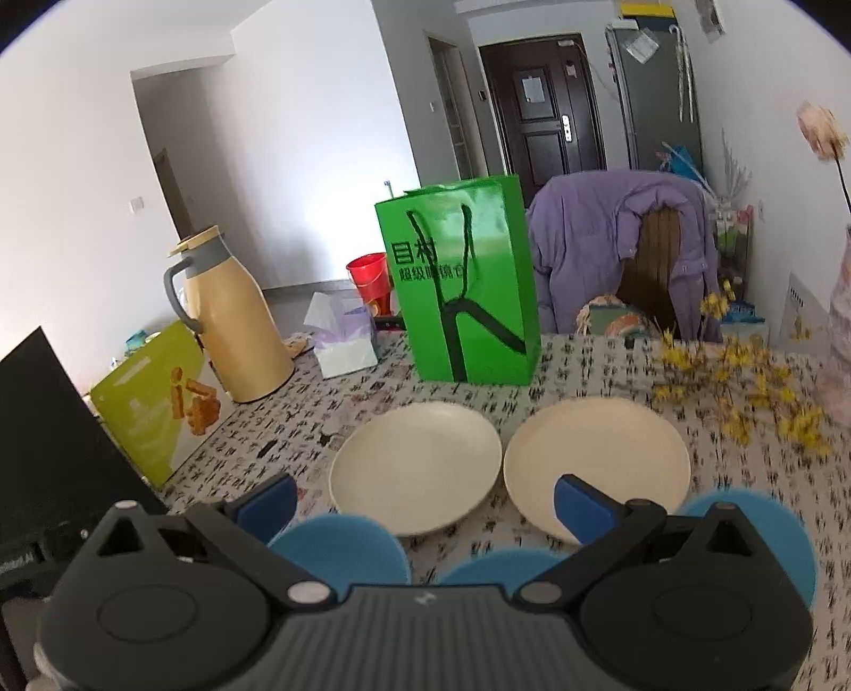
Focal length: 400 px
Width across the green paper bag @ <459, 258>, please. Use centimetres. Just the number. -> 19.1
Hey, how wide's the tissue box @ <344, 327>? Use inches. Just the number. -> 4.4
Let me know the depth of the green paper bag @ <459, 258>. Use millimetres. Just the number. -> 480
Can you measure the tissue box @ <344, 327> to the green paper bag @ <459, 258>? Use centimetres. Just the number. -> 28.6
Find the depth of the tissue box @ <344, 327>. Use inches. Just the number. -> 27.1
